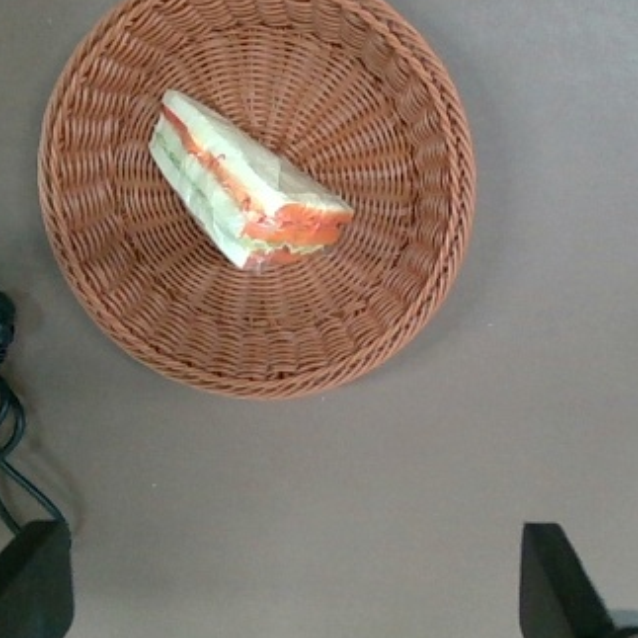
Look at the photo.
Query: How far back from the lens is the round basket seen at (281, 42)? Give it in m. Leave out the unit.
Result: 0.525
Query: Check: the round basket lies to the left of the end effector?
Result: Yes
